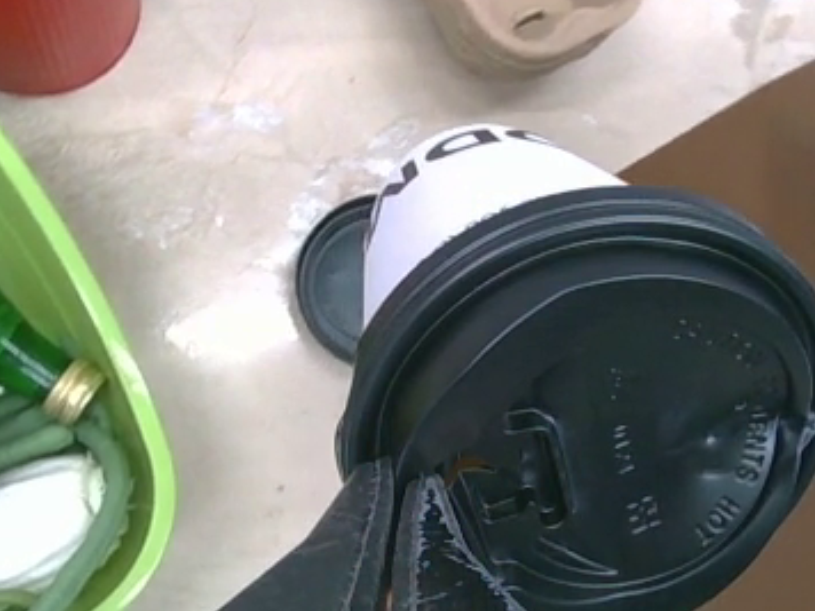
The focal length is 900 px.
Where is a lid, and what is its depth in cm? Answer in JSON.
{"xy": [330, 262], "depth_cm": 45.5}
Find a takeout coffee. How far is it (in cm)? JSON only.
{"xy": [589, 348], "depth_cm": 14.1}
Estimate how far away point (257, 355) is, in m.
0.448
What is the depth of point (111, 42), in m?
0.423
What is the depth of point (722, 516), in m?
0.161
